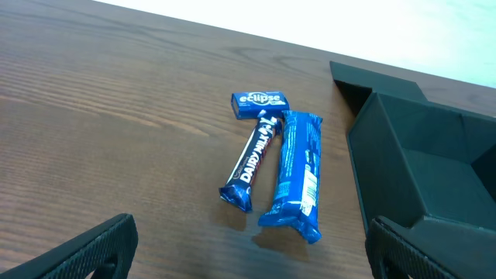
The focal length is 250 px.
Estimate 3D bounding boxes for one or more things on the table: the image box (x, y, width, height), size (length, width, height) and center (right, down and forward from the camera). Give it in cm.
blue snack package: [258, 111, 64, 133], [15.6, 5.3, 4.4], [5.4, 3.1, 28.0] cm

